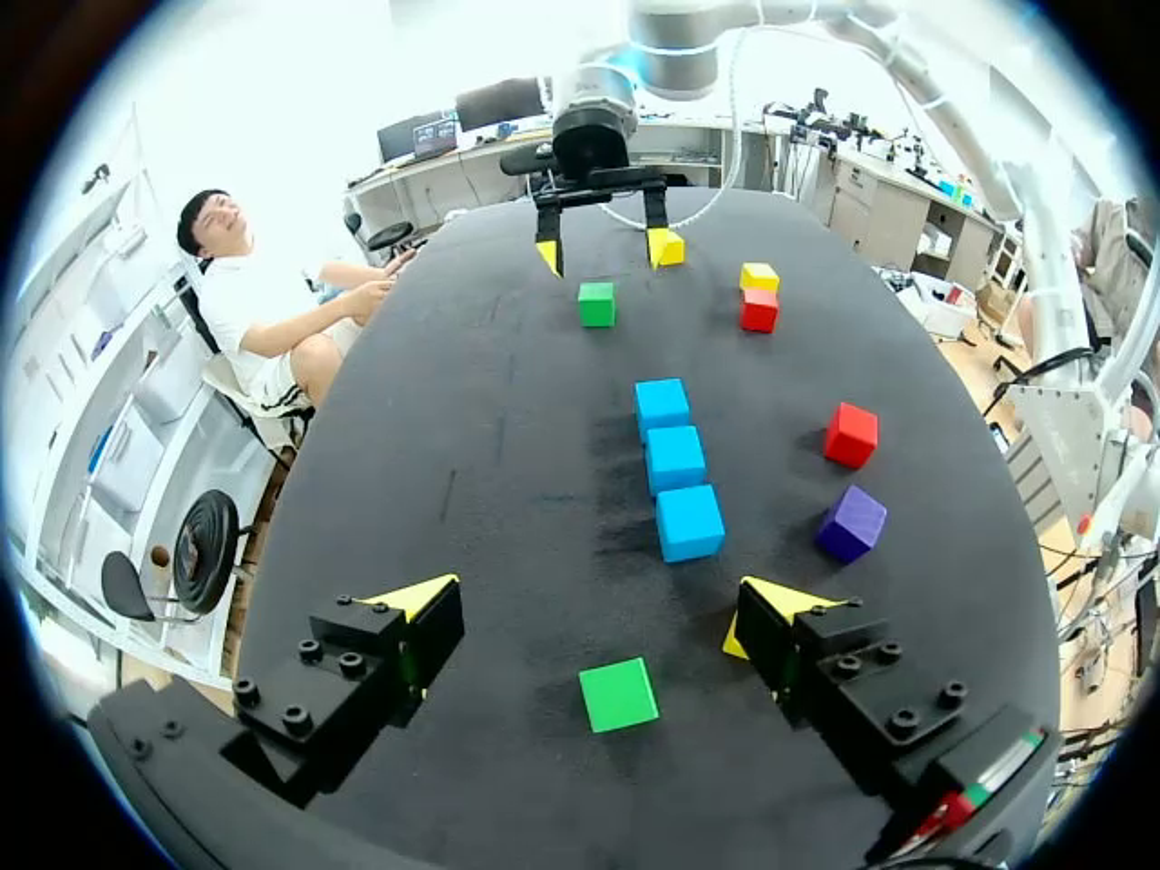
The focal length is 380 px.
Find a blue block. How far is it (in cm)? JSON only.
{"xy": [691, 524], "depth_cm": 18.7}
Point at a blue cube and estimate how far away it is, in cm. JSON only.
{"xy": [675, 457], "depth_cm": 21.4}
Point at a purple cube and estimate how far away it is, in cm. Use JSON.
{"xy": [852, 526], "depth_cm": 17.3}
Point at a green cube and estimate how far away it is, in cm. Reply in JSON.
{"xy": [618, 689], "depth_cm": 14.3}
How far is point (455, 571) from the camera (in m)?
0.212
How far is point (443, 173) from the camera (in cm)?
220.6
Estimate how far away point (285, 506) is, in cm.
24.8
